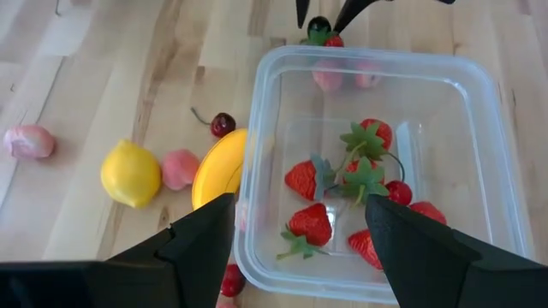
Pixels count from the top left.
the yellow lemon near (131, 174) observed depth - 21.0 cm
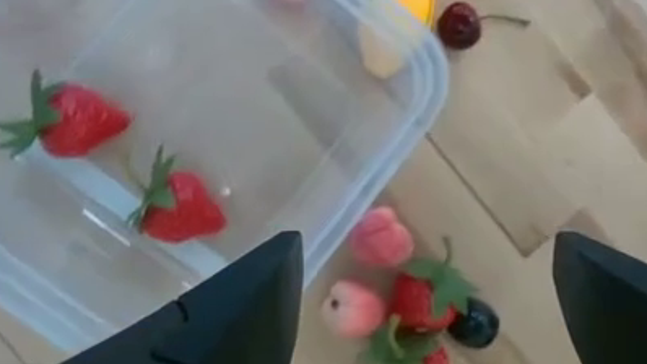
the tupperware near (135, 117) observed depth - 26.3 cm
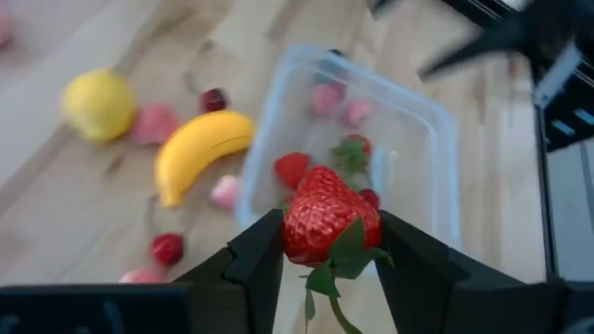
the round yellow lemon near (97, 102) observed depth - 20.2 cm
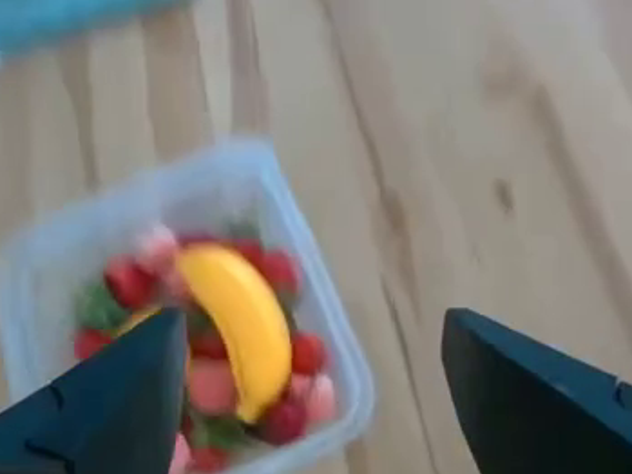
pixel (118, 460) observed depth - 6.8 cm
